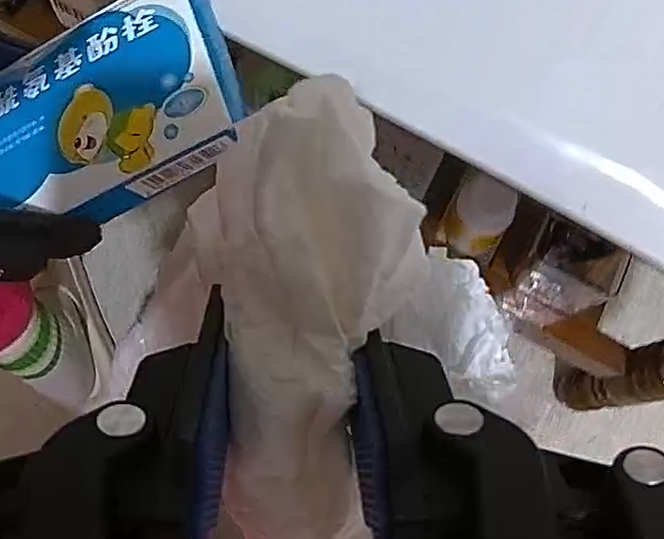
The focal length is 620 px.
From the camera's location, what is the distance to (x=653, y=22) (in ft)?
0.69

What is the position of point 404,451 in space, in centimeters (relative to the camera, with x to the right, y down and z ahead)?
(1.0, 2.4, 8.0)

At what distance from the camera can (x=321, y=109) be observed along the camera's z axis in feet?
0.34

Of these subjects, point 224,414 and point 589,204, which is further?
point 589,204

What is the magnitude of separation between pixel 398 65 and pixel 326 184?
0.404 feet

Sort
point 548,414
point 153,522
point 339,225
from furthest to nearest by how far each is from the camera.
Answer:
point 548,414
point 339,225
point 153,522

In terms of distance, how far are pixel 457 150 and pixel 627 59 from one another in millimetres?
80

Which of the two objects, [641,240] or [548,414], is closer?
[641,240]

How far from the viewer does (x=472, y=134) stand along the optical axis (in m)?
0.20

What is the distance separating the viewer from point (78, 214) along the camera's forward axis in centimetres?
15.9

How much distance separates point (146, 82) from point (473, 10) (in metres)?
0.12

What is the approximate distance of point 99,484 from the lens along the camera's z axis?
0.224 feet

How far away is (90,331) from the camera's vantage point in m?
0.65

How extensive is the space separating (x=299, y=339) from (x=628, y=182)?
0.497 ft

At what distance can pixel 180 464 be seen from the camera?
0.08m

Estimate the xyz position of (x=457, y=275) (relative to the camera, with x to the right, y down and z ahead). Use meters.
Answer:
(0.021, 0.001, 0.102)

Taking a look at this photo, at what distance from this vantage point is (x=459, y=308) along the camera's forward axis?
102 mm

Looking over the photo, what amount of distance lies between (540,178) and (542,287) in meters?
0.33

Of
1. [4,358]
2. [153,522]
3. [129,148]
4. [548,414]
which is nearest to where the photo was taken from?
[153,522]

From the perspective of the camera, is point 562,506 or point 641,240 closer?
point 562,506

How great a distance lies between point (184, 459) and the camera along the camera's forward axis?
0.08m

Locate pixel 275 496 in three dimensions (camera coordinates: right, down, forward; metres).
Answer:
(-0.009, 0.041, 0.106)

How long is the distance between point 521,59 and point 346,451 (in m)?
0.16
